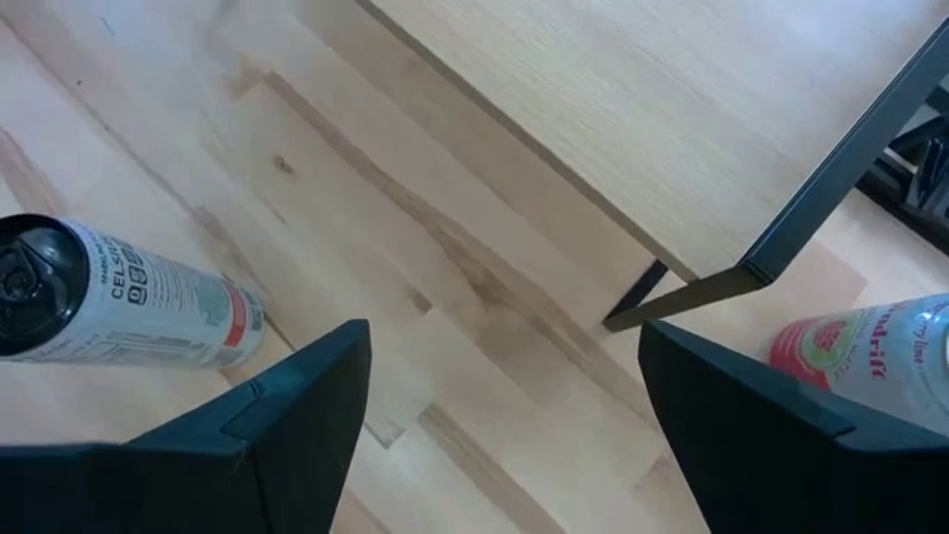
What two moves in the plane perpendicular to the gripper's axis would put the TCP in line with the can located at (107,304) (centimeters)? Left: 15.3cm, then down: 2.5cm.
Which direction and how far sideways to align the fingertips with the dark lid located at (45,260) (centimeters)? Left: 17.1cm.
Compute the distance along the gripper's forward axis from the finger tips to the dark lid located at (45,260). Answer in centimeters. 7.3cm.
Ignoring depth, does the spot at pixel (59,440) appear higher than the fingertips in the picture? No.
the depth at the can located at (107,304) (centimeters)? 18.7cm.
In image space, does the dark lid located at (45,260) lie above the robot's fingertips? Yes.
